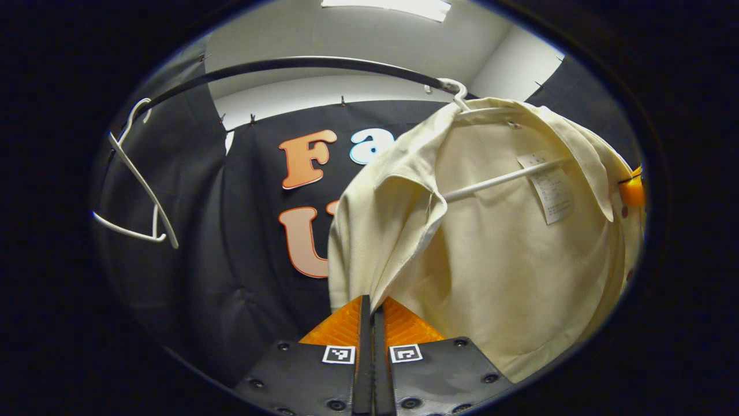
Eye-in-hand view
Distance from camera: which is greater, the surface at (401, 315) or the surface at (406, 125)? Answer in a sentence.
Of the surface at (401, 315) and the surface at (406, 125), the more remote from the camera is the surface at (406, 125).

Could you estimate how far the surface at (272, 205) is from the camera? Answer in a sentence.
In camera coordinates, the surface at (272, 205) has a depth of 71.3 centimeters.

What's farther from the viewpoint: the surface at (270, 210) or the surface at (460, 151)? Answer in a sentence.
Between the surface at (270, 210) and the surface at (460, 151), the more distant from the lens is the surface at (270, 210).

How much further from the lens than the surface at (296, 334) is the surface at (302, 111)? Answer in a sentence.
Behind the surface at (296, 334), at a greater camera distance, sits the surface at (302, 111), by 28.3 centimeters.

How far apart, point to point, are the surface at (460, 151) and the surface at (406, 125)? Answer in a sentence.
In the real scene, the surface at (460, 151) and the surface at (406, 125) are separated by 76.0 centimeters, point to point.

